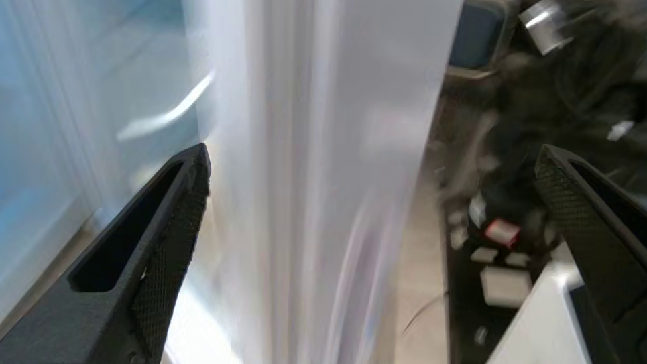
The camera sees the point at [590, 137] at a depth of 47.6 cm.
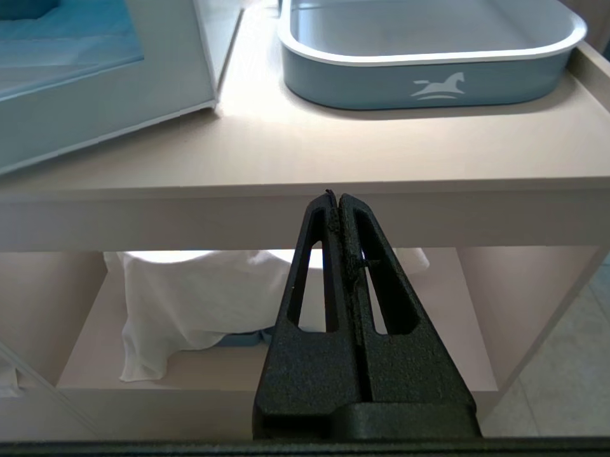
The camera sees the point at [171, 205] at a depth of 40.3 cm.
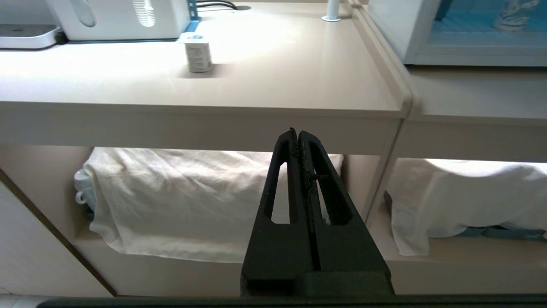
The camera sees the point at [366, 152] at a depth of 51.2 cm.
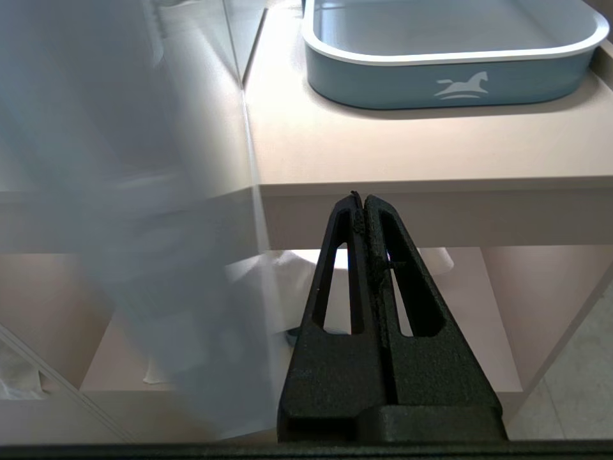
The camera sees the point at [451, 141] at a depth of 41.0 cm.
